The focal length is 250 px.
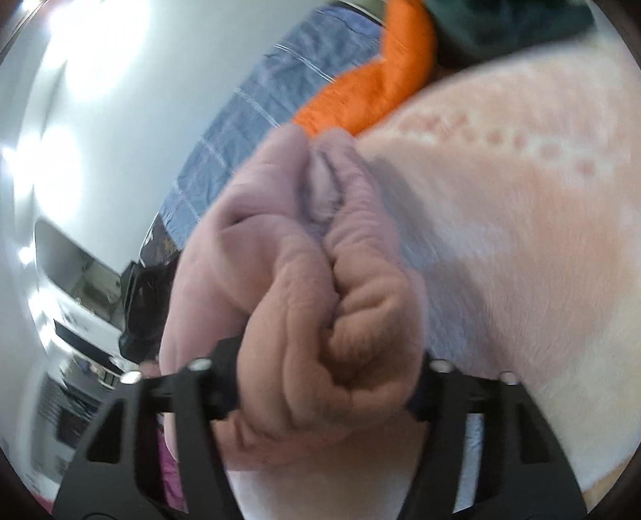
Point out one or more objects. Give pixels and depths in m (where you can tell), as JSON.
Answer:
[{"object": "white wall", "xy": [78, 138]}, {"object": "pale fleece blanket", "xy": [521, 239], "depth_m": 0.087}]

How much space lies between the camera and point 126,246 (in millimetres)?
1499

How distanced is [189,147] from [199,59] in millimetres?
534

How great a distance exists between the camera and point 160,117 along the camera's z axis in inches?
40.68

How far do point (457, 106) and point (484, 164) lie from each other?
92mm

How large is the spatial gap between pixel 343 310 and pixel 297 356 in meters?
0.02

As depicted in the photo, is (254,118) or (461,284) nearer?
(461,284)

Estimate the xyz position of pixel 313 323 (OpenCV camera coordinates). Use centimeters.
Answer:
(-0.2, 2.0, 7.5)

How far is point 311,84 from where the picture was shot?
2.848 feet

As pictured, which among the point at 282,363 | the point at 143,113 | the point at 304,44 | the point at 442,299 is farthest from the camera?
the point at 143,113

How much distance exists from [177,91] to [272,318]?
1534 millimetres

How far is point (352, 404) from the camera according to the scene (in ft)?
0.22

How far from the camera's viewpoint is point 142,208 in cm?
133.6

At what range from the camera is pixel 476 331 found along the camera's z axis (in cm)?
9.2

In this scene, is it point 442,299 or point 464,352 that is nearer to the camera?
point 464,352

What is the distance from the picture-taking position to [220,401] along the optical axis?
67mm

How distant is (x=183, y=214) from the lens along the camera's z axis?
122.4cm

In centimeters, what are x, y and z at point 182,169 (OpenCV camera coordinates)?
(-78.5, -50.4, 116.6)
